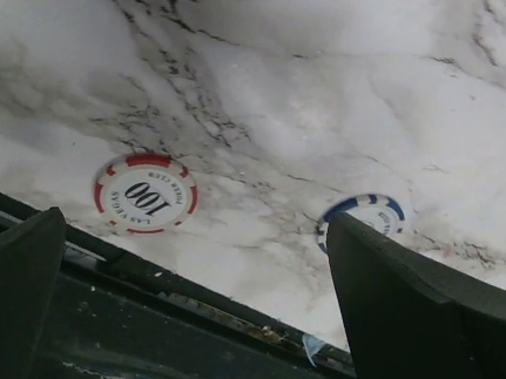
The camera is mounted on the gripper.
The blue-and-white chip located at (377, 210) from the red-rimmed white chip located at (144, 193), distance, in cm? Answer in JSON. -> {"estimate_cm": 10.0}
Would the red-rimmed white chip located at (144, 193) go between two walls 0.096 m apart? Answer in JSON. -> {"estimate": true}
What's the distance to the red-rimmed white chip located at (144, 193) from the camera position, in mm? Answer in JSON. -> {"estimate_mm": 180}
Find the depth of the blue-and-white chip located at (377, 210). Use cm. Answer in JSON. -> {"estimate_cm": 20.0}
